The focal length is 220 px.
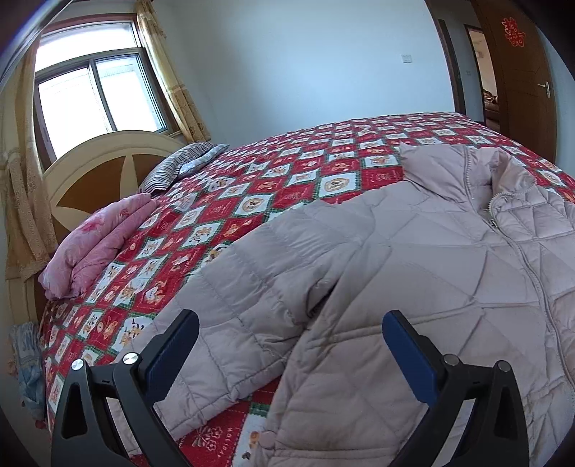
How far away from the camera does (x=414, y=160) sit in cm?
27.5

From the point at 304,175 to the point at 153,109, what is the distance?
173.5cm

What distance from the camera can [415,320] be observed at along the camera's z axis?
4.94 inches

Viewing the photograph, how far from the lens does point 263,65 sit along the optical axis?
5.089ft

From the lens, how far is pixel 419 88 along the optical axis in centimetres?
139.0

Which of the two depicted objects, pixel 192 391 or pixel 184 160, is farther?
pixel 184 160

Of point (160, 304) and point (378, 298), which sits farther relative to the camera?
point (160, 304)

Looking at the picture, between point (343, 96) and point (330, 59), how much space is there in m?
0.39

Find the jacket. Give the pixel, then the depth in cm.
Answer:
(449, 287), 13.4 cm

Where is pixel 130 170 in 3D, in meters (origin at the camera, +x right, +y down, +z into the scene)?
(-0.996, -0.486, 1.063)

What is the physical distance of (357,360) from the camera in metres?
0.12

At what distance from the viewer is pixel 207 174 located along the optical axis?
93.5 cm

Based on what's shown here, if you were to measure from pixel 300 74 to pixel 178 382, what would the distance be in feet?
7.30

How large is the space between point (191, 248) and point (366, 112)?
200.1 cm

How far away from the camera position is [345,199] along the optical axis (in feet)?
1.19

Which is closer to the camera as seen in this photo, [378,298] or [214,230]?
[378,298]

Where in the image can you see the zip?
[532, 273]

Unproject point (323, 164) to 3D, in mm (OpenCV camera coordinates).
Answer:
(89, -220, 552)

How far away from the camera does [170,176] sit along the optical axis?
3.407 feet
